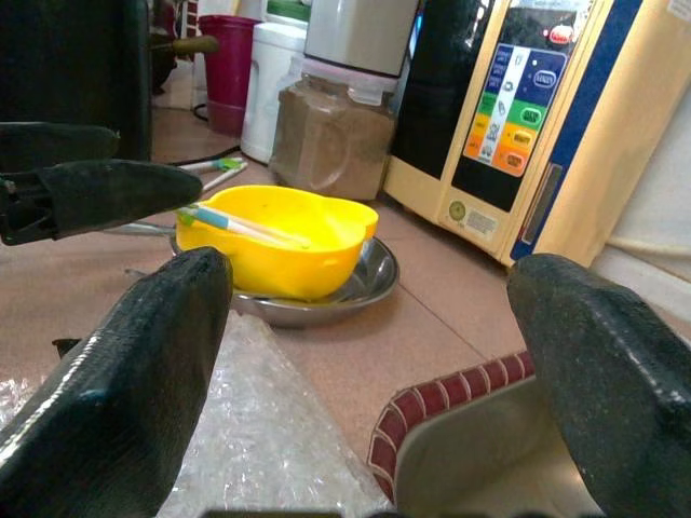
> Give me the range from the camera to the spot at <17, 178>. (Unit: millimeters)
around 169 millimeters
> How far does the spot at <444, 23> lie from the point of view of this shot in millimeters?
around 422 millimeters
> How far into the scene is the spot at <222, 130>, counting from the camera in millimeters?
around 668 millimeters
> What's the depth of the spot at <455, 164> in this frame in millimeters?
around 420 millimeters
> Which one is closer up, the spot at <215, 35> or the spot at <397, 478>?
the spot at <397, 478>
> What depth would a depth sensor at the camera report for the spot at <414, 172> in millimeters?
around 468 millimeters
> Say how far the spot at <455, 164> is from the spot at <397, 478>. (Unit: millimeters)
around 297 millimeters
